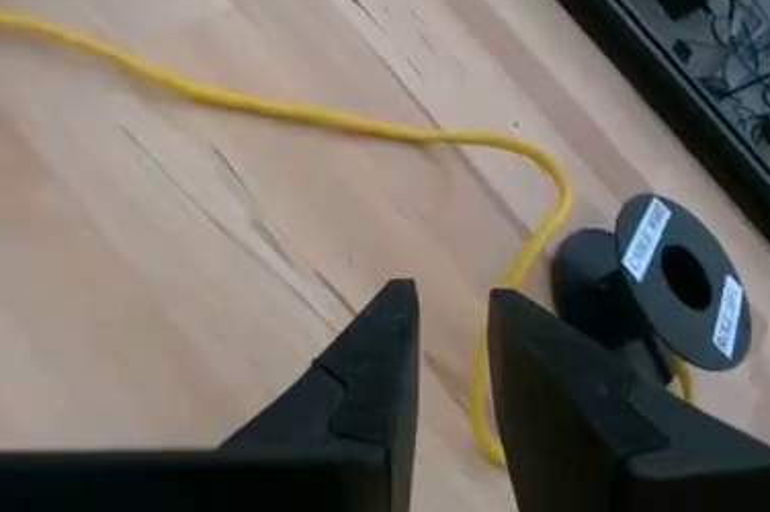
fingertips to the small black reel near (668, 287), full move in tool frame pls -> 0.083 metres to the right, then 0.053 metres down, then 0.106 metres forward.
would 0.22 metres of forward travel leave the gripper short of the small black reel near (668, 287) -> No.
